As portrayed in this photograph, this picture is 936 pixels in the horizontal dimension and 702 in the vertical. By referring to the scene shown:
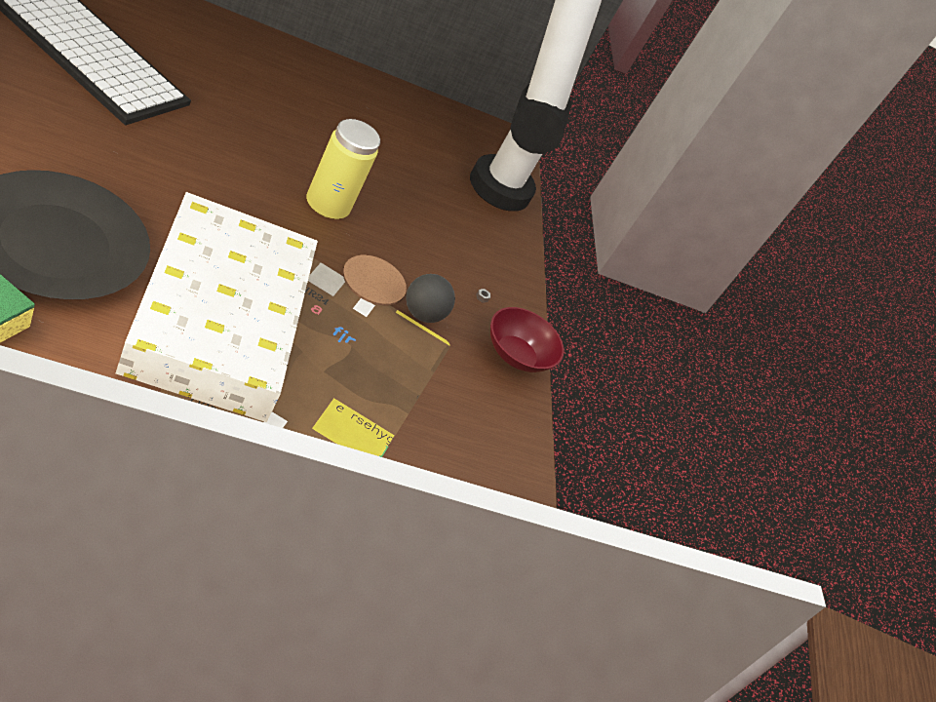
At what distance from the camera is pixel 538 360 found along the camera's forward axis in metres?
1.630

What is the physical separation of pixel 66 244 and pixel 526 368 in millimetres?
652

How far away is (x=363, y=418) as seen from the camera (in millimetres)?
1410

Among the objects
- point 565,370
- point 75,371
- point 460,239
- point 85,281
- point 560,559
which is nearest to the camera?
point 75,371

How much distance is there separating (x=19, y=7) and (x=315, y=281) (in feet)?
2.108

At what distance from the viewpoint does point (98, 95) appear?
1.597m

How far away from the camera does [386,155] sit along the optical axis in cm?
182.7

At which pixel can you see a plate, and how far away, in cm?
(67, 236), 139.8 cm

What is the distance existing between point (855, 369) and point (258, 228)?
2468 millimetres

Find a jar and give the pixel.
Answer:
[343,169]

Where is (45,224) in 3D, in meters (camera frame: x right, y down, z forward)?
(-0.550, -0.164, 1.395)

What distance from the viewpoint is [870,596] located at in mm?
2717

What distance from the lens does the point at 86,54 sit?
1.641m

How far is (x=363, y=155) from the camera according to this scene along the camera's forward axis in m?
1.571

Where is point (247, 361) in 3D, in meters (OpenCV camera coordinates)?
(-0.270, 0.013, 1.311)

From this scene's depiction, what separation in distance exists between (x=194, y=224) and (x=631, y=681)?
0.826 m

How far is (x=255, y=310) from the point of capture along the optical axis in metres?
1.373

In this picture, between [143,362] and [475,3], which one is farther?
[475,3]

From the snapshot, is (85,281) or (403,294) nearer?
(85,281)
